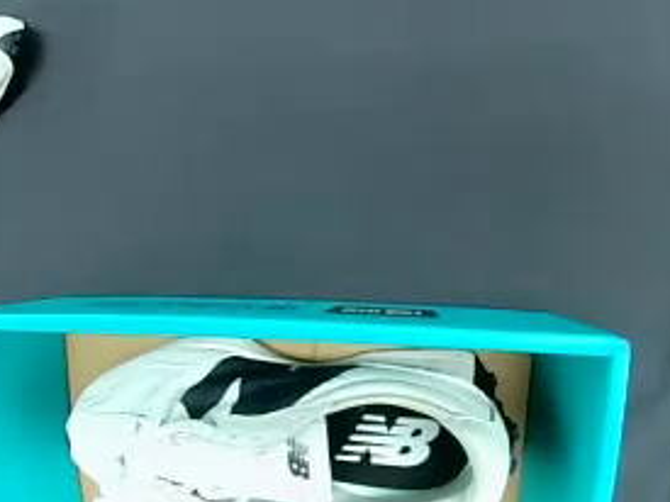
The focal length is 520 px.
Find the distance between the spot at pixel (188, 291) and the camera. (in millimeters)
359 mm.
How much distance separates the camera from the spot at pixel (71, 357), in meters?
0.369 m.
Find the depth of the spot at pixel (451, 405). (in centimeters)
23.1 cm.
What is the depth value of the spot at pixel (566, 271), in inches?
12.6 in.
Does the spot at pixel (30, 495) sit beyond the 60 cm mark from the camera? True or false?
False.
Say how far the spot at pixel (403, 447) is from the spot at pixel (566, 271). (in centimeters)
16.1 cm.
